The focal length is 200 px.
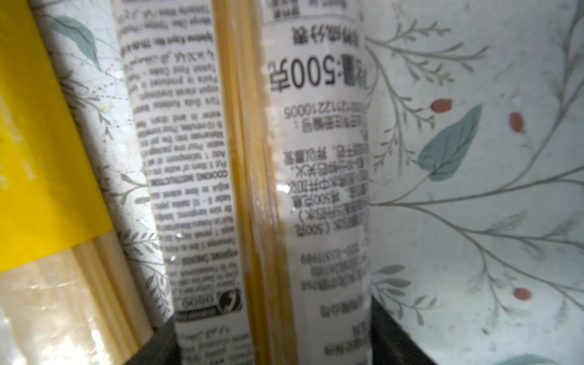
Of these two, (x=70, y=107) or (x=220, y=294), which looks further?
(x=70, y=107)

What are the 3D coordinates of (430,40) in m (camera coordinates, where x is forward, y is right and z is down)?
(0.082, 0.060, -0.052)

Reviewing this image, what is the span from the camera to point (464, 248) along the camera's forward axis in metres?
0.090

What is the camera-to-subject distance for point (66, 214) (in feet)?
0.262

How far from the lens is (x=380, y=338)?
0.069 meters

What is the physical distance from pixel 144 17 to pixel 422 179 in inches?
4.60

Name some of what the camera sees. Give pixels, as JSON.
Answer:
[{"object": "clear bag", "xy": [268, 158]}]

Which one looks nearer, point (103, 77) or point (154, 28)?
point (154, 28)

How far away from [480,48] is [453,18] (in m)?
0.016

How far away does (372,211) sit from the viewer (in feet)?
0.297

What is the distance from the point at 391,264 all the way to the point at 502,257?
1.88 inches

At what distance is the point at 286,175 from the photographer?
0.209 ft

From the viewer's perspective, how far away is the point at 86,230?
0.275 ft

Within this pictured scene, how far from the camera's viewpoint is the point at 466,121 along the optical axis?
8.4 centimetres

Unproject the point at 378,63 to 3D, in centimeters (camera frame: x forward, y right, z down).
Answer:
(8.4, 4.0, -4.4)

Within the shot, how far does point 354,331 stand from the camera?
0.070 m

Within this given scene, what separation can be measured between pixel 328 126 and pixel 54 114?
109mm
